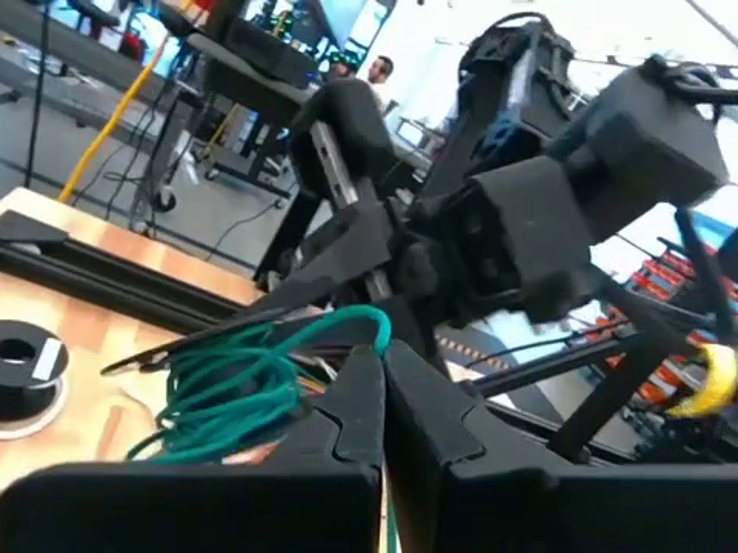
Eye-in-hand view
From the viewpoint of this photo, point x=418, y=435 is 6.9 centimeters away.
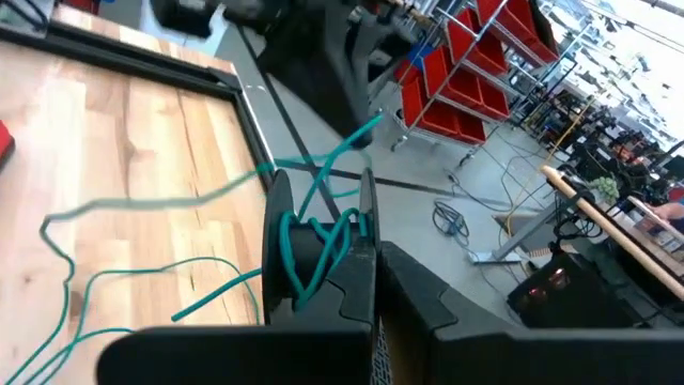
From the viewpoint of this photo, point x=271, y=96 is 260.6 centimeters away.
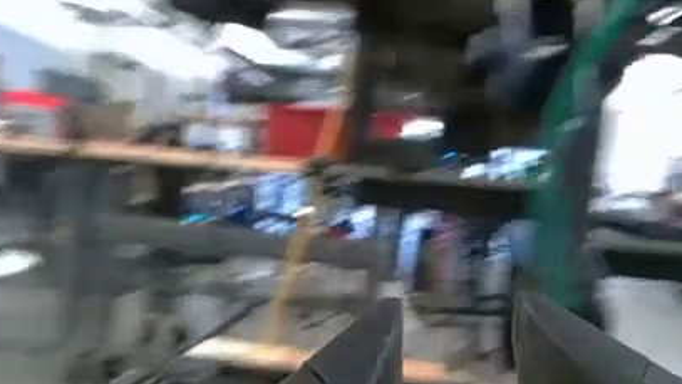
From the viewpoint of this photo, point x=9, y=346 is 273.6 centimeters away.
